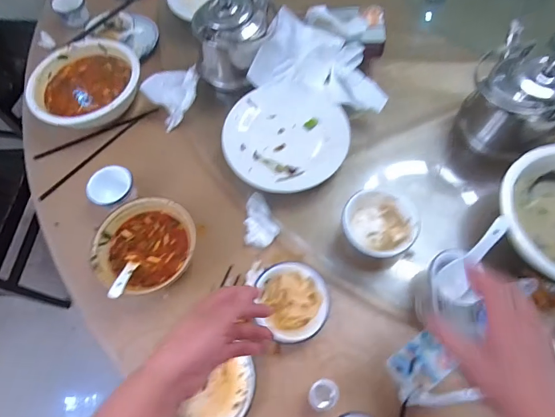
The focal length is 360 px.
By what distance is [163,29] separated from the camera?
0.831 metres

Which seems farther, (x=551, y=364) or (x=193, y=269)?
(x=193, y=269)

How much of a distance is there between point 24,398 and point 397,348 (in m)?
2.041

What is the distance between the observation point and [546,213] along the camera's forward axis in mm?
532

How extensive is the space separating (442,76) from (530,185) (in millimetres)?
287

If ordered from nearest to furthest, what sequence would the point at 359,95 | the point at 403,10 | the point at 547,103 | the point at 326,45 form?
the point at 547,103
the point at 326,45
the point at 359,95
the point at 403,10

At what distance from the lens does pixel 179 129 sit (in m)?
0.718

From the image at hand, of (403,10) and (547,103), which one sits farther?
(403,10)

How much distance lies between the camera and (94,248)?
0.561m

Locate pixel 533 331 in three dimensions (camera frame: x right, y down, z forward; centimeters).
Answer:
(24.9, 11.9, 34.7)

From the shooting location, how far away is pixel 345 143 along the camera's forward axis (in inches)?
24.79

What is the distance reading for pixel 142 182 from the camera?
0.664 metres

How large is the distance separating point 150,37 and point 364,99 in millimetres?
508

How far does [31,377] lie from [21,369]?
0.068 m

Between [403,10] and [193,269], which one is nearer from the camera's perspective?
[193,269]

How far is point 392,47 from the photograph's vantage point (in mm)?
807

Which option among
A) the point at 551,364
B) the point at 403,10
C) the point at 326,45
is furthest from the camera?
the point at 403,10

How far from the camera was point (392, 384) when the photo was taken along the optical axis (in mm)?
508

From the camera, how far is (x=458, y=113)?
65.3cm

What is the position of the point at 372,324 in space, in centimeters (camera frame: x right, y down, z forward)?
(14.6, 17.8, 54.5)

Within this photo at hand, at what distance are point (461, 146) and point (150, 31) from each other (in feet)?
2.323

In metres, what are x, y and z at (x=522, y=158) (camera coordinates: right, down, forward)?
(0.365, -0.074, 0.533)

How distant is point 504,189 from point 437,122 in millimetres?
207
